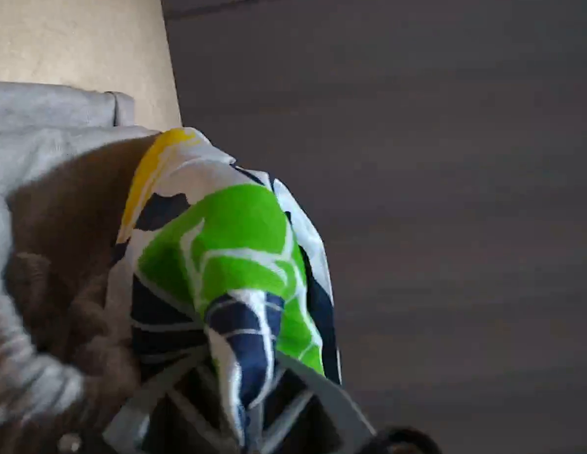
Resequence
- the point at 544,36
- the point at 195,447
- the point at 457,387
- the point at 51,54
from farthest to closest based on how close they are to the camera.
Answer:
the point at 457,387 → the point at 544,36 → the point at 51,54 → the point at 195,447

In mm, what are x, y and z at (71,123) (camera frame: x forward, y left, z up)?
(211, 103, 48)

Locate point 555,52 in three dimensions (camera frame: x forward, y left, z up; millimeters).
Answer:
(859, -488, 320)

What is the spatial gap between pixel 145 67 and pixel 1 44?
16.6 cm

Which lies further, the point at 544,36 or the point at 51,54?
the point at 544,36

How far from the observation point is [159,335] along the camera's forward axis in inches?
4.97

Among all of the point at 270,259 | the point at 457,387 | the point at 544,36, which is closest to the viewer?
the point at 270,259

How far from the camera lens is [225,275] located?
10.9 centimetres

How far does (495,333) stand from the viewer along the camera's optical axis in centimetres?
98.1

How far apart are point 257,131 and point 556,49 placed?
575mm

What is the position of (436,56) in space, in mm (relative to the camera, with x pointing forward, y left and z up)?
(868, -264, 310)

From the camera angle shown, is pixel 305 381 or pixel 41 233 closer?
pixel 305 381

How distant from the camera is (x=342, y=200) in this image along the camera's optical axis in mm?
939

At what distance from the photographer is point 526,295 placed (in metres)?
0.96

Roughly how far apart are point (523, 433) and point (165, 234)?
115.2 centimetres

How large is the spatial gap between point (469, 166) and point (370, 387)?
0.50 metres

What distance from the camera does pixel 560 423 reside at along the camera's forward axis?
1.03 m

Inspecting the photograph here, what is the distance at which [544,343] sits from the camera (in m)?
0.98

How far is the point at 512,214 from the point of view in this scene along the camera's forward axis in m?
0.93

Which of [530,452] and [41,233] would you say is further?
[530,452]

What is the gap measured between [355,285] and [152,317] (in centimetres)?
87.0

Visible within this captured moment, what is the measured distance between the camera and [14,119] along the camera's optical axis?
0.17 m

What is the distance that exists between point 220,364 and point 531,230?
96.8cm
